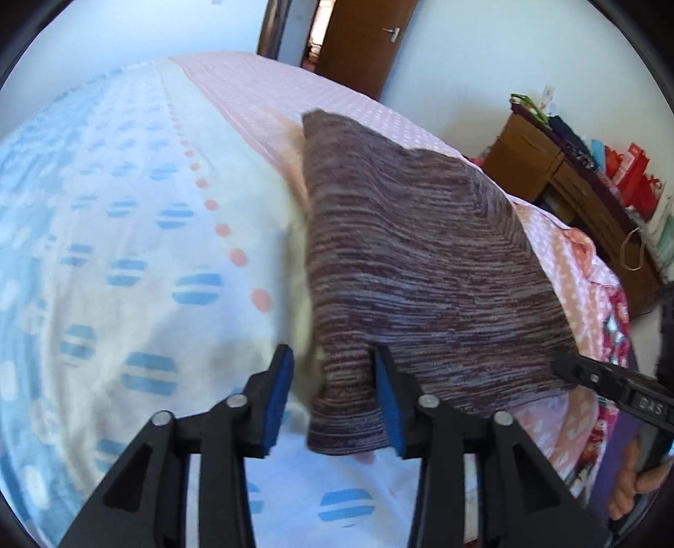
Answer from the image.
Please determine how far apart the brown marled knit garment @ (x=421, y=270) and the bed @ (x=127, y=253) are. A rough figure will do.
20 centimetres
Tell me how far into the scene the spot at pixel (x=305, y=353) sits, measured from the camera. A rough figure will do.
14 centimetres
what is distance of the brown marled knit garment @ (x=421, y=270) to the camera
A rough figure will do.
15 centimetres
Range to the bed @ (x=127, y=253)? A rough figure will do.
14 centimetres
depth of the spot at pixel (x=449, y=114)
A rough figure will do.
145 centimetres
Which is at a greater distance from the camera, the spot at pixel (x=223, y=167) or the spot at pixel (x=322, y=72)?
The spot at pixel (x=322, y=72)
